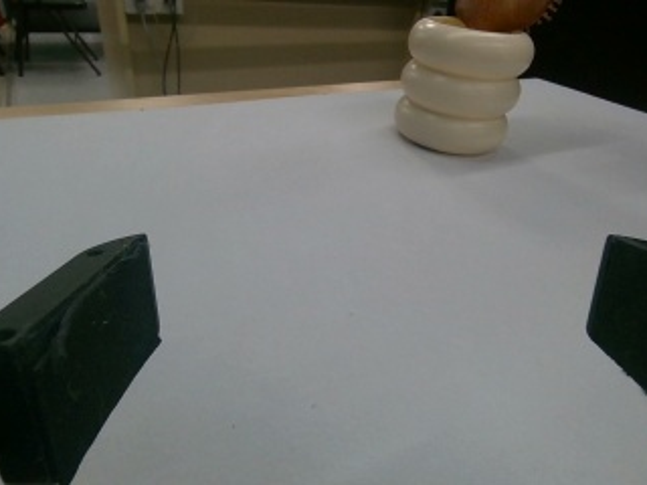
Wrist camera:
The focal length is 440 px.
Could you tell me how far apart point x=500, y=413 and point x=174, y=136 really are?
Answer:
About 0.32m.
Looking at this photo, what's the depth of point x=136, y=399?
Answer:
About 0.16m.
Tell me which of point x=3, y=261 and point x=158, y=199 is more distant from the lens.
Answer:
Point x=158, y=199.
